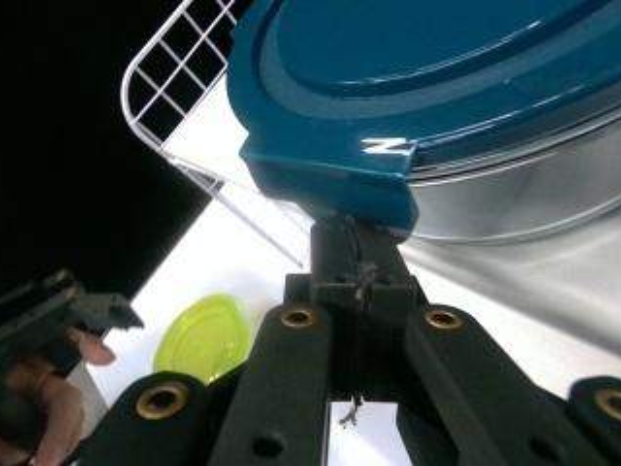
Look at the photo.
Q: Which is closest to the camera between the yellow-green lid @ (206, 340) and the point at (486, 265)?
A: The point at (486, 265).
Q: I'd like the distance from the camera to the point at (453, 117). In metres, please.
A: 0.084 m.
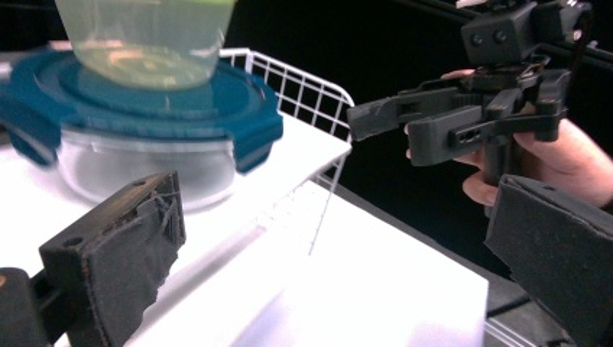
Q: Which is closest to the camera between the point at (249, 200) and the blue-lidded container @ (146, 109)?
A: The blue-lidded container @ (146, 109).
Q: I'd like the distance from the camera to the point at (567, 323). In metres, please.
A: 0.070 m.
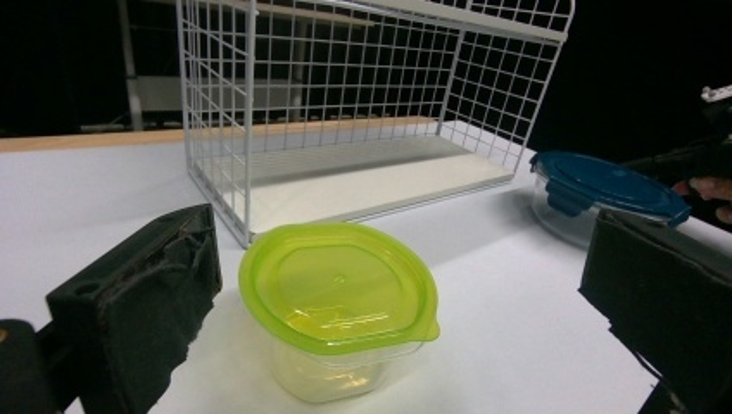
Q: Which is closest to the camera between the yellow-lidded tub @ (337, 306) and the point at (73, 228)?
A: The yellow-lidded tub @ (337, 306).
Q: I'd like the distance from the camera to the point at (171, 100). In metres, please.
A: 1.856 m.
